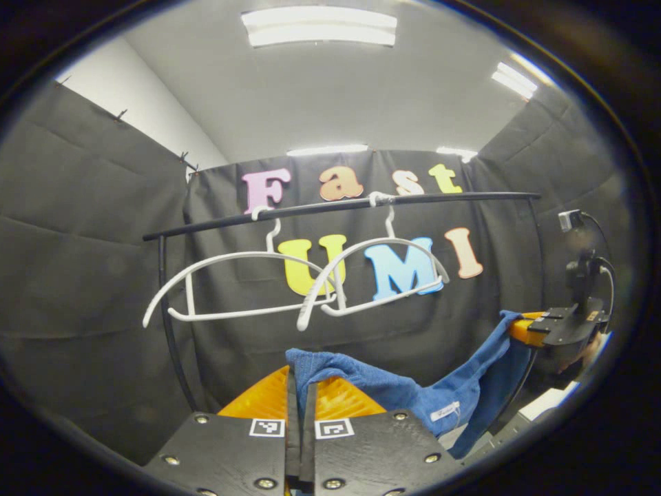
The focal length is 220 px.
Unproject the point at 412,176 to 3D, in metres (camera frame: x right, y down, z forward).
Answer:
(0.489, -0.464, 1.159)

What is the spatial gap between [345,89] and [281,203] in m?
1.763

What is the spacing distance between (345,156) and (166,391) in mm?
1684

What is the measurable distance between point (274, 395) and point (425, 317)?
0.905 meters

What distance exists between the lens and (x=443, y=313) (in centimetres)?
84.1

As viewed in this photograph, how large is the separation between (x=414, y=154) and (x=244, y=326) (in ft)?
4.658

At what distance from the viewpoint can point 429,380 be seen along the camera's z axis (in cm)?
73.0

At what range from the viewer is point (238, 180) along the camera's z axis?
1.129m

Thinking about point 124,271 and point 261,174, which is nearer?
point 124,271

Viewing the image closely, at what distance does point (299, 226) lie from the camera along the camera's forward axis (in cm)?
106.5

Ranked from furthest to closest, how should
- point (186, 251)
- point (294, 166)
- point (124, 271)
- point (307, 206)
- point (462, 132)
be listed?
point (462, 132), point (294, 166), point (186, 251), point (124, 271), point (307, 206)

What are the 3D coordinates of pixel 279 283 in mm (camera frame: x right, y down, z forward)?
(-223, 178, 937)

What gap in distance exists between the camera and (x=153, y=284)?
0.711m

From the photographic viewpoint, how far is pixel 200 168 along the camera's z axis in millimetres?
1236

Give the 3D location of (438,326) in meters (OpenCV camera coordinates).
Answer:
(0.480, 0.376, 0.822)

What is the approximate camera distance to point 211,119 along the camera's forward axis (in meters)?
1.817

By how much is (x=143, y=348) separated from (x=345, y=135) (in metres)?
3.019

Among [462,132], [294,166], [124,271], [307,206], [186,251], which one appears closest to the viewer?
[307,206]

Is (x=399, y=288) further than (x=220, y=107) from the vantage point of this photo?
No

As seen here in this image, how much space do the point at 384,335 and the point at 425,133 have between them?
2712mm

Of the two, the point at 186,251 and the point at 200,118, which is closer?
the point at 186,251

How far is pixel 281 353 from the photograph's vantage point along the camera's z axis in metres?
0.803

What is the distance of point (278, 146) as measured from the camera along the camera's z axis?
2605 millimetres
